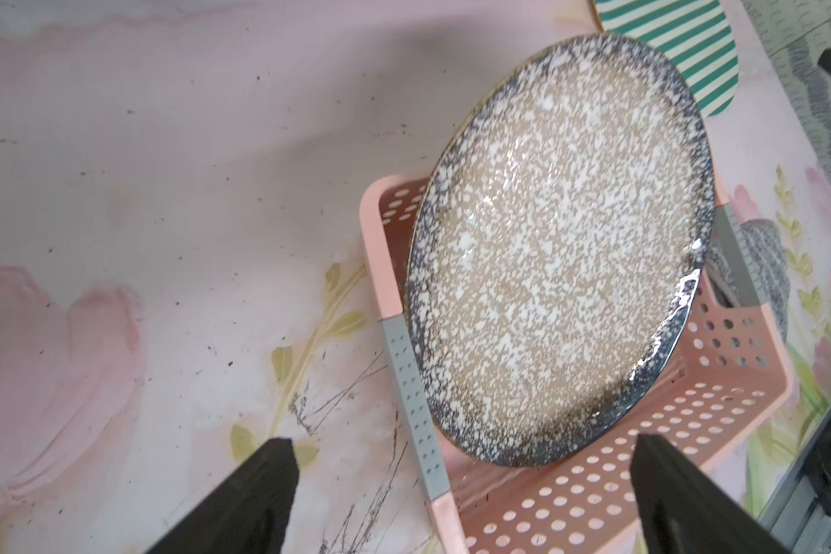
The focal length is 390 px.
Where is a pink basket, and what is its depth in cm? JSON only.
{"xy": [527, 525], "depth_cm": 23.2}
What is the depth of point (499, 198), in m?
0.225
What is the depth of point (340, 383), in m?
0.245
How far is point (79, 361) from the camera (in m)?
0.199
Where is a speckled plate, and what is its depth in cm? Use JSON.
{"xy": [561, 239], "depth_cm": 25.6}
